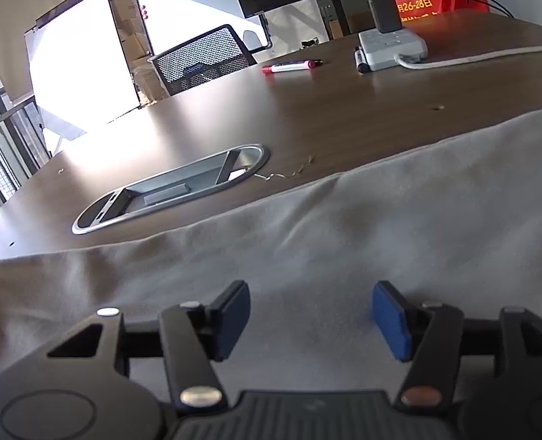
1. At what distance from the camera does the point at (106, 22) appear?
Around 168.2 cm.
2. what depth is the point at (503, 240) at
The point at (503, 240) sits about 14.9 cm away.
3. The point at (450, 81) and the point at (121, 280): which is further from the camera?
The point at (450, 81) is further.
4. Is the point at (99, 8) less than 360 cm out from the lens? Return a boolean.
true
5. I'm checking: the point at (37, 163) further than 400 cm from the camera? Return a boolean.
false
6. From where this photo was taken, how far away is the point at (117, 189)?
Estimated at 44.0 cm.
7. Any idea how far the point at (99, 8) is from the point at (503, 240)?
I'd say 219.4 cm.
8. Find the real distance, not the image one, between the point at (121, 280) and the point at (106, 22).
My estimate is 198.3 cm.
